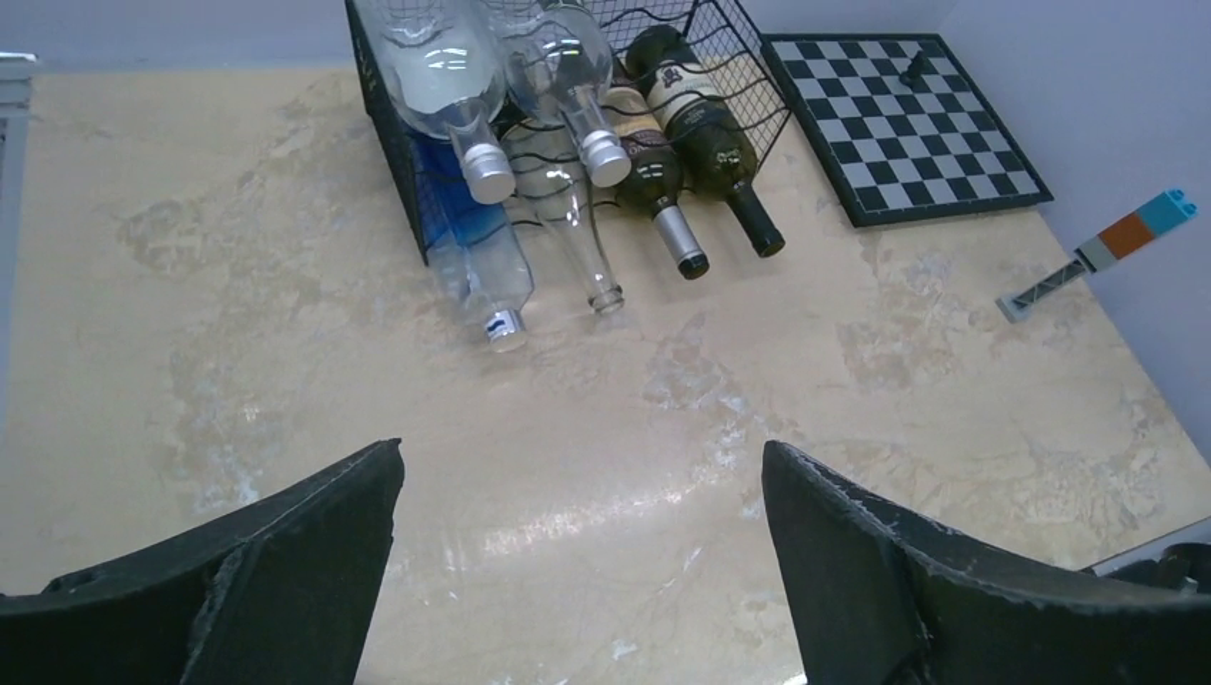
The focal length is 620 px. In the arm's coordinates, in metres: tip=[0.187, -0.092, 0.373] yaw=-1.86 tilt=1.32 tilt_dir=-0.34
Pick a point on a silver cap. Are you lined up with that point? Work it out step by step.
Silver cap: pixel (486, 163)
Going straight down, the gripper lands at: (503, 593)
Error right in the picture ≈ -0.044 m
Error up in the picture ≈ 0.266 m
Picture right, in the arm's axes = (cos(yaw), sin(yaw)) = (cos(-1.86), sin(-1.86)) = (-0.285, -0.958)
Picture up, in the arm's axes = (-sin(yaw), cos(yaw)) = (0.958, -0.285)
Move = error right × picture right + error up × picture up = -0.044 × (-0.285, -0.958) + 0.266 × (0.958, -0.285) = (0.267, -0.034) m
Goal = tip + move = (0.187, -0.092) + (0.267, -0.034) = (0.454, -0.126) m
Distance to move = √(0.267² + (-0.034)²) = 0.269 m
Lined up (within 0.02 m)? 0.269 ≥ 0.02, so no
